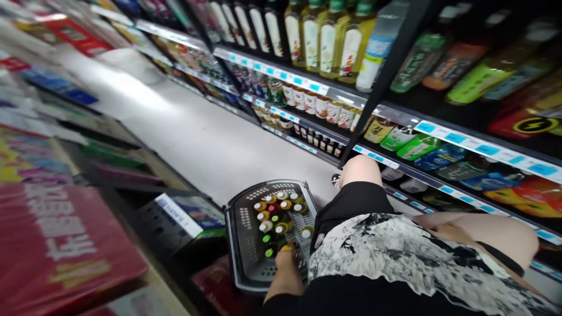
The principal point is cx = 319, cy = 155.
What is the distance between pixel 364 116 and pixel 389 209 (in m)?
0.435

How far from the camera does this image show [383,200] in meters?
0.485

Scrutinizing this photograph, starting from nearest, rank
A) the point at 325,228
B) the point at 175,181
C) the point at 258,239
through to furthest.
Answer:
1. the point at 325,228
2. the point at 258,239
3. the point at 175,181

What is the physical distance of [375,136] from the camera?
2.125ft

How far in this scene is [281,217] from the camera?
0.750m

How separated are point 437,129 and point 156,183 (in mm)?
1552

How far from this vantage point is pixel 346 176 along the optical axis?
1.825 feet

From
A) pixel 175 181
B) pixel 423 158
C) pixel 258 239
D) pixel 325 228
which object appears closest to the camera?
pixel 325 228

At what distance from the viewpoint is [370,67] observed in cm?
38.0

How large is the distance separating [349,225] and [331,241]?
69 millimetres

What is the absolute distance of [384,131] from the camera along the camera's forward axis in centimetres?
59.5

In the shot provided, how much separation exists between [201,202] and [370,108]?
1.084 meters

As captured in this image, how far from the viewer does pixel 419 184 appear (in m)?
0.781

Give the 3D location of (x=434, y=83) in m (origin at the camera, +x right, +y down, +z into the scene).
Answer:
(0.359, -0.301, 0.437)

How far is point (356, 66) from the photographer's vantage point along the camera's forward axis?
41.8 centimetres

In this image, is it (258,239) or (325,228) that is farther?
(258,239)

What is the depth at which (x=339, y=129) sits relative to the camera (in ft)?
2.396

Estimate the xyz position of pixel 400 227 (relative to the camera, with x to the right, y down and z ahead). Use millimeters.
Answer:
(203, 238, 351)

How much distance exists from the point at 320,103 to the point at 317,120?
0.125 m

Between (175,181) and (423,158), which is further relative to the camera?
(175,181)

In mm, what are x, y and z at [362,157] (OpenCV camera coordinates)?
(184, 6, 599)

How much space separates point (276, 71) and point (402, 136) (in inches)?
23.73
